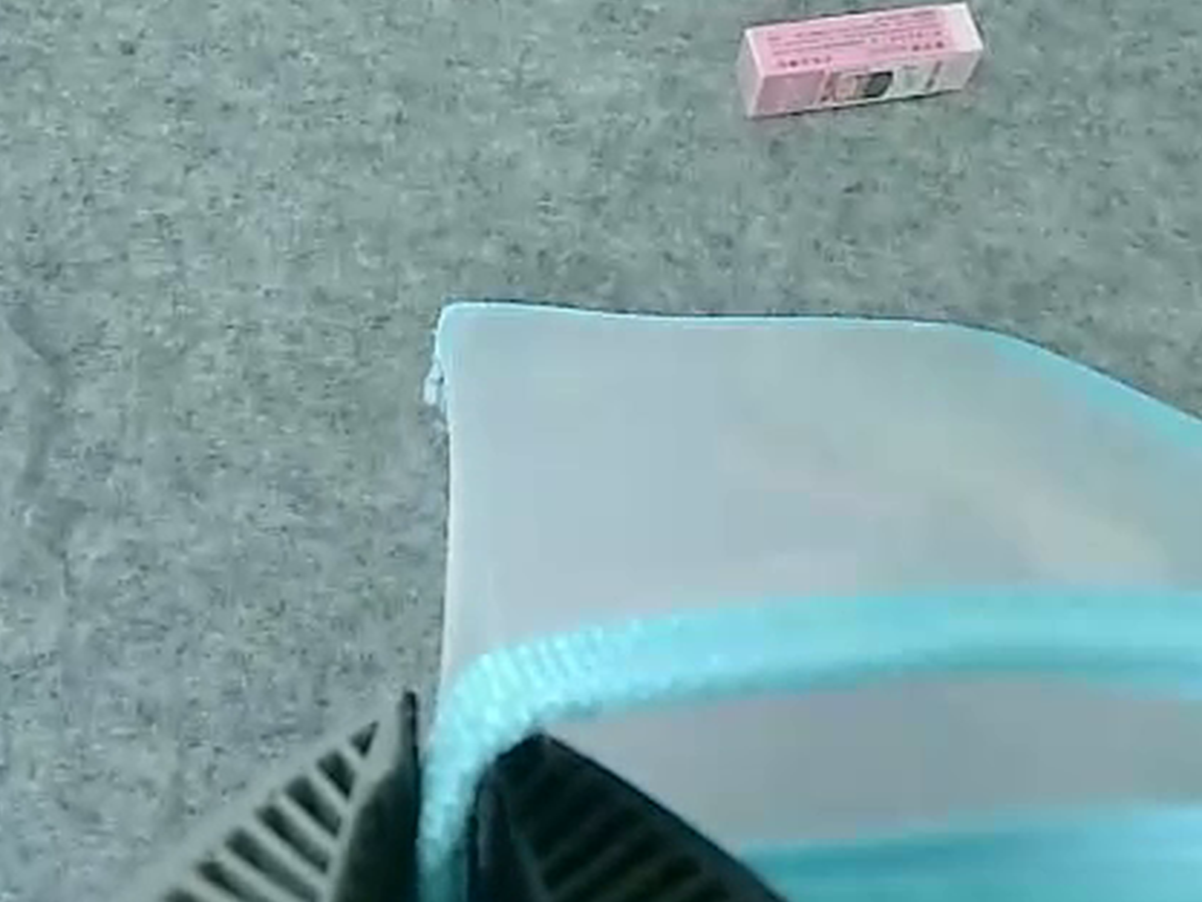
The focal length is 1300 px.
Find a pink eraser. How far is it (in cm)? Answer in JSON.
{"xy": [860, 64], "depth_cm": 30.6}
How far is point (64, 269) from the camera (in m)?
0.29
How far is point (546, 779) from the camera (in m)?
0.11
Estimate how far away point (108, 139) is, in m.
0.30
